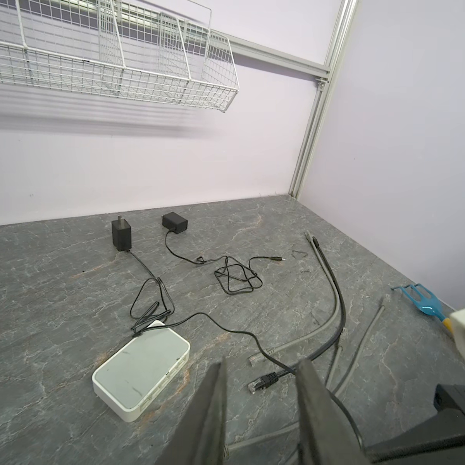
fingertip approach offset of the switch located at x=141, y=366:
16.1 centimetres
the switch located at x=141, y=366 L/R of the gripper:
Left
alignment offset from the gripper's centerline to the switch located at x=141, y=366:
14.1 centimetres left, 20.4 centimetres down
